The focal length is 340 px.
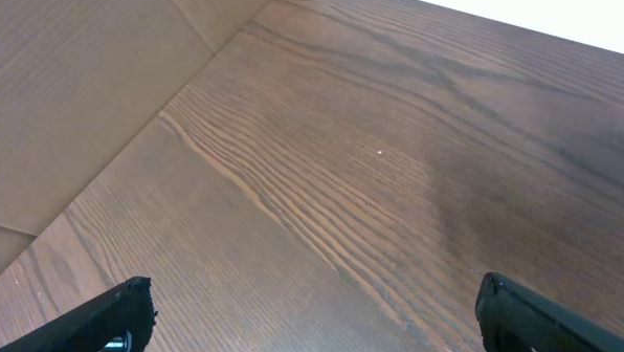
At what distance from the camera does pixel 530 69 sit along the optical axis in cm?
36.7

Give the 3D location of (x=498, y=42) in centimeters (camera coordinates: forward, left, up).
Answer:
(39.4, -21.8, 15.6)

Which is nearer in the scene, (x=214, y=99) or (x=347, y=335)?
(x=347, y=335)

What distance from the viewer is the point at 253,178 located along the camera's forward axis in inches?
16.23

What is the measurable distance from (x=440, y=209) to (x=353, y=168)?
0.330 feet

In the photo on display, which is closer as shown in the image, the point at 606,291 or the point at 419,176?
the point at 606,291

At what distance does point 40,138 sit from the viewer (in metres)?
0.429

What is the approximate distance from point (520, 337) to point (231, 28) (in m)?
0.579

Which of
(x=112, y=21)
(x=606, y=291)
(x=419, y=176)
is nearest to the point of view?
(x=606, y=291)

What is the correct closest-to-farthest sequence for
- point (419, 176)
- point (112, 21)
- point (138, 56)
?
point (419, 176) → point (112, 21) → point (138, 56)

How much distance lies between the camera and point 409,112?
0.388 metres

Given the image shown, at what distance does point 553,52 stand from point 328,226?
12.13 inches

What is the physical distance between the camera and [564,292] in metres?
0.271

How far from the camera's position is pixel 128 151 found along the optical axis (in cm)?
50.5

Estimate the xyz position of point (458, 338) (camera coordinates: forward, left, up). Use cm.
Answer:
(27.8, -12.0, -13.3)

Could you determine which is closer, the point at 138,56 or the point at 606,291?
the point at 606,291

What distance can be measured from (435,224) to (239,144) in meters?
0.259

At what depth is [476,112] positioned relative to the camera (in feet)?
1.191

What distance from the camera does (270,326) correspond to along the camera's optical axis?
328 millimetres

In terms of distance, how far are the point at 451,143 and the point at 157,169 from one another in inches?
14.92

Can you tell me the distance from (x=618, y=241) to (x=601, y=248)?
14mm

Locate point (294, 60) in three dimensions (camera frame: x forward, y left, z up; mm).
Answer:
(485, 25, 165)

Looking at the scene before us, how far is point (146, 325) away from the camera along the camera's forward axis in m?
0.094
